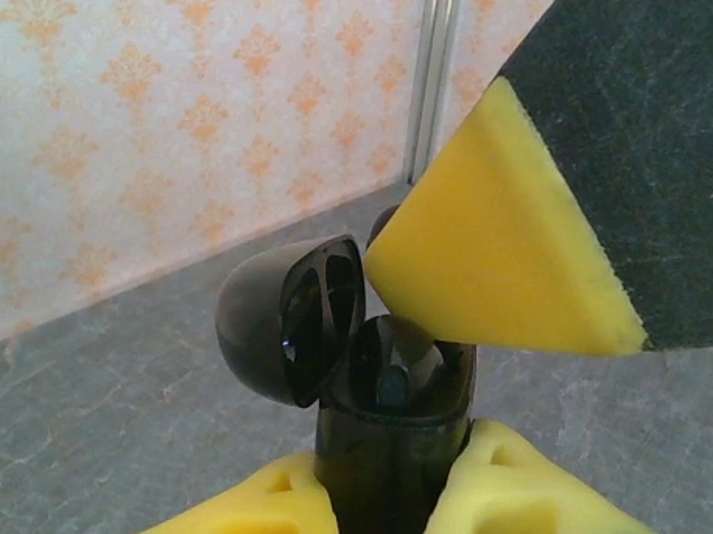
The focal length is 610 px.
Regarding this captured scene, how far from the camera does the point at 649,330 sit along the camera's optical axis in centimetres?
6.7

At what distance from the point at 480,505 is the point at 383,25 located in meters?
0.765

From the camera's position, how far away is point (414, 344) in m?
0.081

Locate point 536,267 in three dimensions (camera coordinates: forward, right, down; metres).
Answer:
(0.071, 0.021, 0.000)

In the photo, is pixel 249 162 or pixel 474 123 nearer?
pixel 474 123

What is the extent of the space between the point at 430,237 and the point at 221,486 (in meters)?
0.448

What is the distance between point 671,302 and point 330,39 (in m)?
0.702

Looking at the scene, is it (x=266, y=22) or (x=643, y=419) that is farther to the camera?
(x=266, y=22)

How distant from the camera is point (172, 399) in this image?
54.4 cm

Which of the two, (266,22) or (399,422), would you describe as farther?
(266,22)

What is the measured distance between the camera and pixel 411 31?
31.40 inches

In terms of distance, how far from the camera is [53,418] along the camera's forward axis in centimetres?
51.8

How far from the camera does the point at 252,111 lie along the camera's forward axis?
683mm

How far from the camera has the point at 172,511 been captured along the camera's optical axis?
1.505 feet

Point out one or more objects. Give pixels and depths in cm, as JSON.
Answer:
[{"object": "black charging case", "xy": [391, 449], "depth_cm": 7.6}]

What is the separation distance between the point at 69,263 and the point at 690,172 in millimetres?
638

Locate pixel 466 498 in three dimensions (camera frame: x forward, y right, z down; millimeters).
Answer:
(69, 12, 26)

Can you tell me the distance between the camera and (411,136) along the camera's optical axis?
2.928 feet
